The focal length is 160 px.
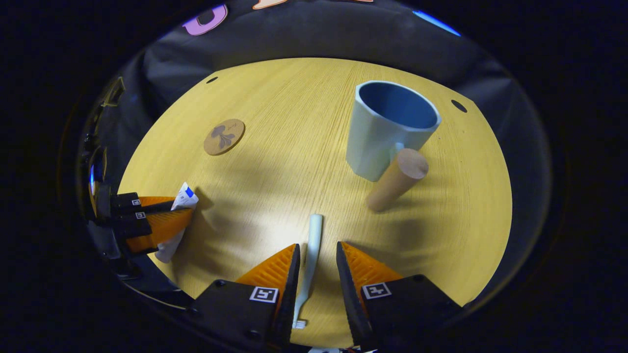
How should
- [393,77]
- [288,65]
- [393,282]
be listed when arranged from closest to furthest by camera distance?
[393,282], [393,77], [288,65]

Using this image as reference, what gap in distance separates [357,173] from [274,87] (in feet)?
0.90

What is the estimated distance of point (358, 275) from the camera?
0.279 feet

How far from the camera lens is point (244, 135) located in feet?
0.72

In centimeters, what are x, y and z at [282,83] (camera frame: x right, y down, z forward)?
(-6.9, -24.2, 27.8)

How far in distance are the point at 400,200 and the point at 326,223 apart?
0.09 m

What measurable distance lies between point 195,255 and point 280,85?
386 mm

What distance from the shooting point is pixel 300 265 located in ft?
0.46

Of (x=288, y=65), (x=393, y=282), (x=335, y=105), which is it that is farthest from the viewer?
(x=288, y=65)

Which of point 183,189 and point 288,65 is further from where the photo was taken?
point 288,65

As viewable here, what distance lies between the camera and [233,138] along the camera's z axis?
0.698ft

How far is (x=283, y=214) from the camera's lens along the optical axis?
165 millimetres

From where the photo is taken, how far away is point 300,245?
150 millimetres

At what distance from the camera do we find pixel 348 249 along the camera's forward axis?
12.5 cm

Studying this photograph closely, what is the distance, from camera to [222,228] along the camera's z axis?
0.530ft

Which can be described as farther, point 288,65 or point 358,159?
point 288,65

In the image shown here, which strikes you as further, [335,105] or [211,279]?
[335,105]

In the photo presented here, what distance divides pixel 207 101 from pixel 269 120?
25.3 centimetres

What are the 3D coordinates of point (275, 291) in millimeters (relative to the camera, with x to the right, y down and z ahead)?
(-22, 71, 65)

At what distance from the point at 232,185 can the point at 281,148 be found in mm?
85

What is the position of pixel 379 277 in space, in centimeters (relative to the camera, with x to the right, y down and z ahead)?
(4.3, 7.2, 7.8)

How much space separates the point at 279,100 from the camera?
0.814 feet

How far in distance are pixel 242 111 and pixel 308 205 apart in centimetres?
23.2
